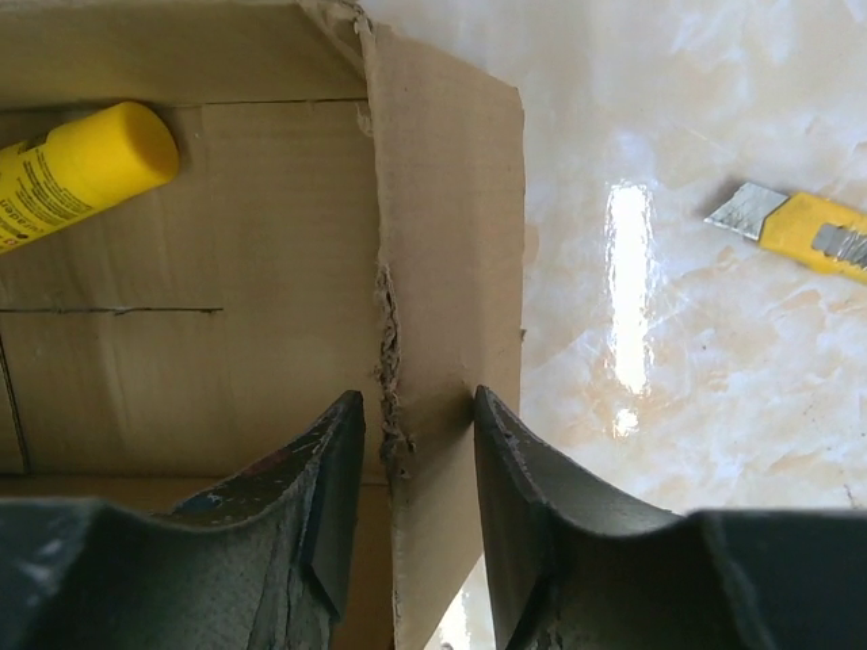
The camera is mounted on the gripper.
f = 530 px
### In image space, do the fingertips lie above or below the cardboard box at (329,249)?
below

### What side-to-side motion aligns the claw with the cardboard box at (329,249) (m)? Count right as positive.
-0.038

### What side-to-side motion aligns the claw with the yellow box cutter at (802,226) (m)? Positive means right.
0.138

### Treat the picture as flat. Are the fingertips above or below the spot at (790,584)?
above

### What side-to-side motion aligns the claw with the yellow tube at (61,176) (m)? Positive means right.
-0.126

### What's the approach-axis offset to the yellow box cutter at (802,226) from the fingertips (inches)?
2.7

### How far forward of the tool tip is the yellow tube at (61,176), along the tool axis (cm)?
7.8

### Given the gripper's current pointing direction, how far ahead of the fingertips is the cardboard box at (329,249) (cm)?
8.2

